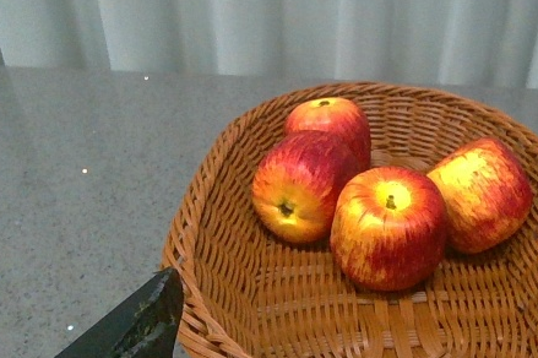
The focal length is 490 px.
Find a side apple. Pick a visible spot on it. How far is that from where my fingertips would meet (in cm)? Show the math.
Where the fingertips would meet: pixel (378, 276), depth ≈ 10.2 cm
Side apple: pixel (302, 177), depth ≈ 29.8 cm
Ahead = object depth - fingertip depth = 29.8 - 10.2 = 19.6 cm
Right of the fingertips ≈ -2.9 cm
Down from the fingertips ≈ -1.9 cm
Total distance = √(ahead² + right² + down²) = √(19.6² + (-2.9)² + (-1.9)²) = 19.9 cm
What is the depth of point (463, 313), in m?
0.280
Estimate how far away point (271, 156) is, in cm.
31.1
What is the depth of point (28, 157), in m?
0.451
